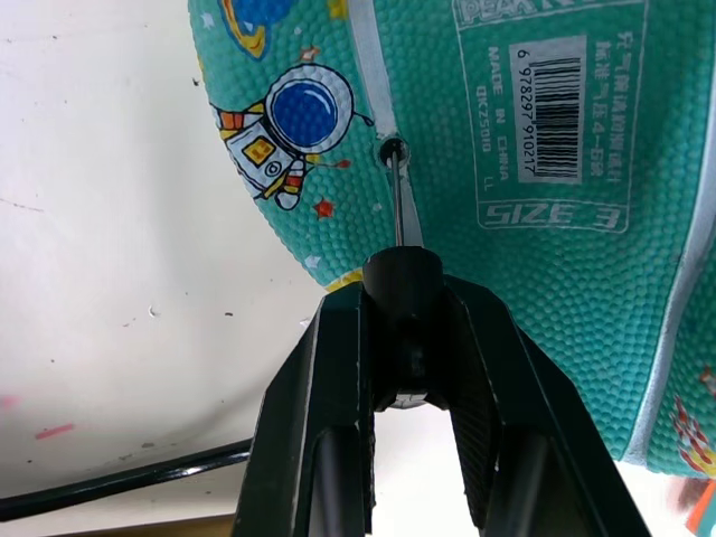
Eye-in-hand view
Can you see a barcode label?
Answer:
Yes.
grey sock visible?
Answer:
No.
